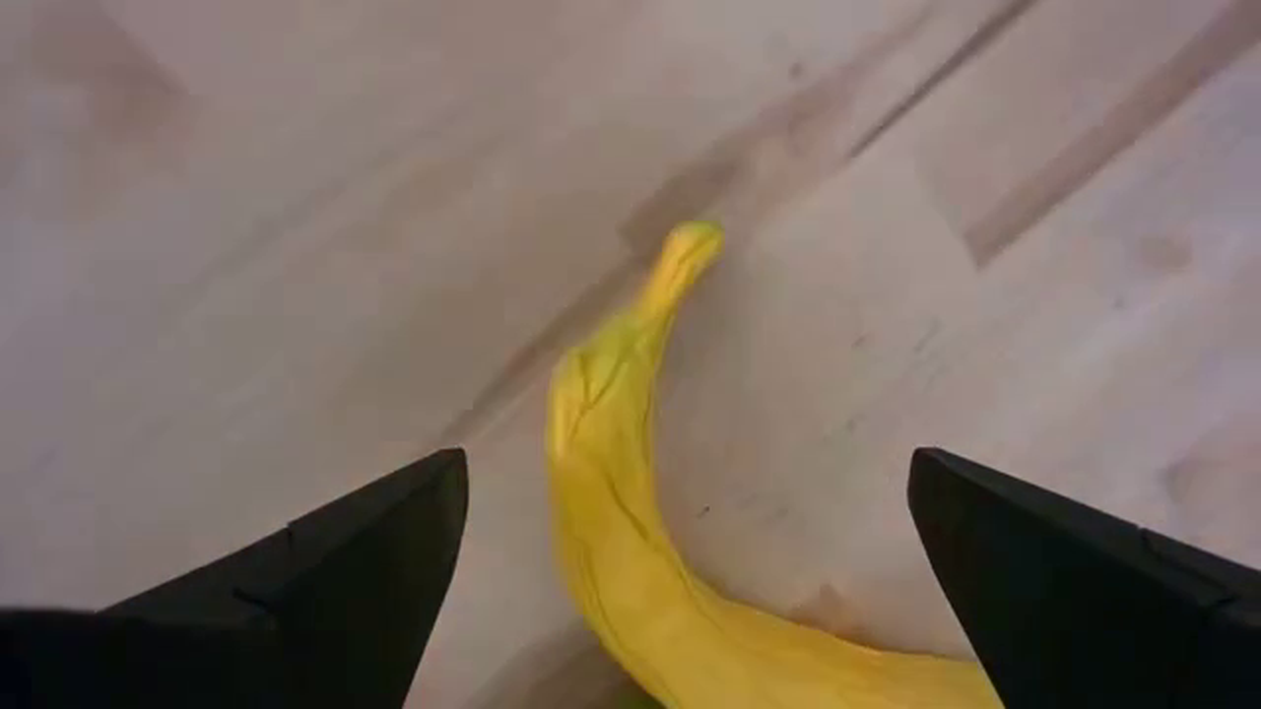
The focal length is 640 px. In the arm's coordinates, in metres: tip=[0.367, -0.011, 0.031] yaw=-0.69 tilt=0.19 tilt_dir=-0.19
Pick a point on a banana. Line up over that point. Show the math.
Banana: pixel (641, 532)
Going straight down, the gripper lands at: (648, 394)
Error right in the image ≈ -0.008 m
Error up in the image ≈ -0.019 m
Image right, in the arm's axes = (cos(yaw), sin(yaw)) = (cos(-0.69), sin(-0.69)) = (0.771, -0.637)
Image up, in the arm's axes = (-sin(yaw), cos(yaw)) = (0.637, 0.771)
Move = error right × image right + error up × image up = -0.008 × (0.771, -0.637) + (-0.019) × (0.637, 0.771) = (-0.018, -0.010) m
Target = tip + move = (0.367, -0.011) + (-0.018, -0.010) = (0.349, -0.021) m
Length of the move = √((-0.018)² + (-0.010)²) = 0.021 m
Already lined up (within 0.02 m)? 0.021 ≥ 0.02, so no
